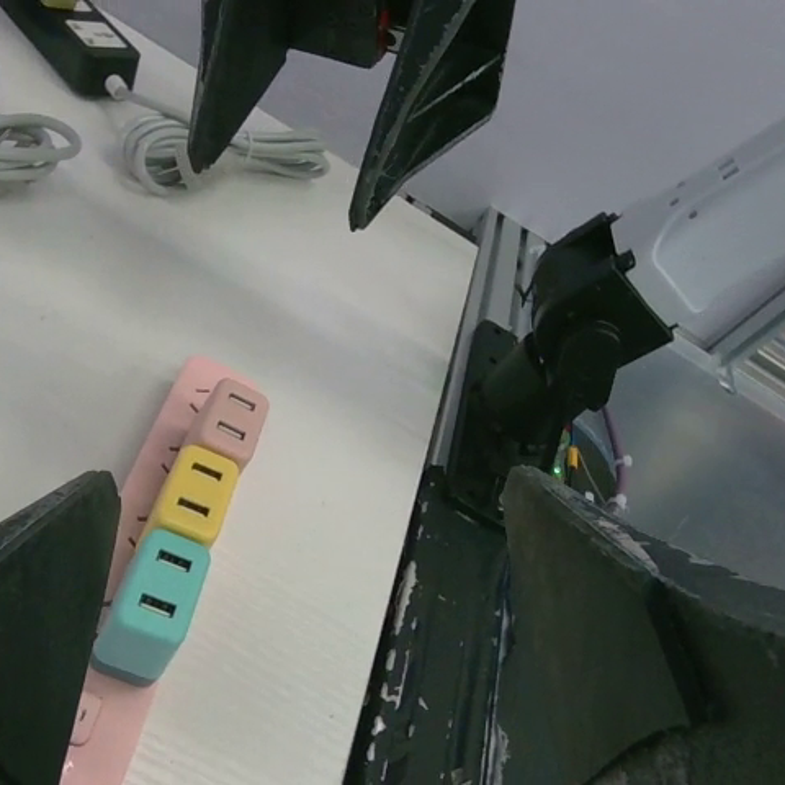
(1) If the image were flipped top to bottom before planning, on which side, left or right, would the teal plug appear?
Solution: left
(2) With respect to the teal plug, does a rightward slide of the gripper in the camera image move it away from it or toward it?
Solution: away from it
(3) Which half of the picture (left or right) would you mask so that the pink socket strip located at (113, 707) stays visible?
Solution: right
(4) Which side of the image centre is crowded by the pink socket strip, left or right?
Solution: left
